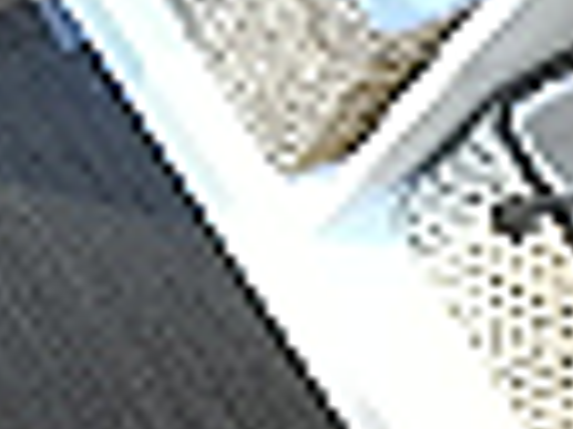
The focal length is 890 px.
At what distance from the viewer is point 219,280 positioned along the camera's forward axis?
874mm

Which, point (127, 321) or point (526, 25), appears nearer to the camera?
point (526, 25)

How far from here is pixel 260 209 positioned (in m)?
0.842

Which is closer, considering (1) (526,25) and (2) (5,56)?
(1) (526,25)

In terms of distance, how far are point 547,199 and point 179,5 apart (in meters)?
0.388

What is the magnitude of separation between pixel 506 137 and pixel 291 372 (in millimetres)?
305

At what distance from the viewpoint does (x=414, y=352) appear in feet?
2.721

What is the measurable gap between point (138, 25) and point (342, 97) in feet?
0.858

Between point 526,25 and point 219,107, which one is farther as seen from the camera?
point 219,107

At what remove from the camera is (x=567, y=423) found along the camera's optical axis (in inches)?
30.58

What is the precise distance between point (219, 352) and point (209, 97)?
0.244m

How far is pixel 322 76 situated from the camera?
0.726 metres

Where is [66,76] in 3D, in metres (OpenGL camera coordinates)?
(-0.225, 0.140, -0.911)

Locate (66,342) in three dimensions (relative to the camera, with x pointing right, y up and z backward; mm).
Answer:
(-201, -116, -792)

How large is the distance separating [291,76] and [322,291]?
199 mm

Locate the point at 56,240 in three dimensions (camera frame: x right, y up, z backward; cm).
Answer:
(-21.8, -2.4, -83.1)

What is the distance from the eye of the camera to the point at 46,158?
86.5cm

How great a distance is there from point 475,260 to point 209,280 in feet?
0.829

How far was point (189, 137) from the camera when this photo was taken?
0.870 metres

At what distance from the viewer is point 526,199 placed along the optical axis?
0.707 m

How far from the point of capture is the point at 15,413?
0.749 metres
